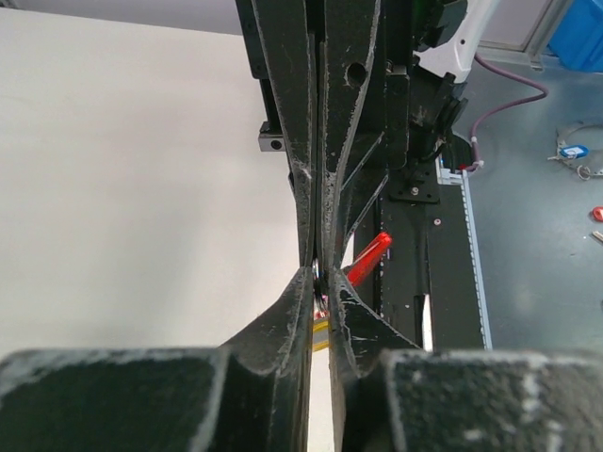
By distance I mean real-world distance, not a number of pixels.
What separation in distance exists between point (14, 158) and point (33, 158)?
0.080 feet

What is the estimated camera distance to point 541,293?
482mm

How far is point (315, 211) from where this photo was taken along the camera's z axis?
153 millimetres

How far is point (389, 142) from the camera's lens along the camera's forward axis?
196 mm

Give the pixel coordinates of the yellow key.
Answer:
(320, 335)

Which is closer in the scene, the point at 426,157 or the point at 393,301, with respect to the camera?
the point at 393,301

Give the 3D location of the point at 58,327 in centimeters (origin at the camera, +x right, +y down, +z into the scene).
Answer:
(-26.2, 11.0, 45.0)

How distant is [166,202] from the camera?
1.777 feet

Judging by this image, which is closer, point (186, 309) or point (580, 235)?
point (186, 309)

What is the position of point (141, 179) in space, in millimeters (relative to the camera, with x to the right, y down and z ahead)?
(-215, -63, 560)

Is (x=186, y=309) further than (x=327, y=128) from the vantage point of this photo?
Yes

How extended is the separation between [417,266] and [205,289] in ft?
0.848

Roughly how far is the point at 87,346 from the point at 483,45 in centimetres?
81.3

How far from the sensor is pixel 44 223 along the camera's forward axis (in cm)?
51.8

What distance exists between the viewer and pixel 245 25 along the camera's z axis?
0.559 feet

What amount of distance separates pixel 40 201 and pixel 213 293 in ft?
0.861

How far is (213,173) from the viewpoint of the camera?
1.871ft

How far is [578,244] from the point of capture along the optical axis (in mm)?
522
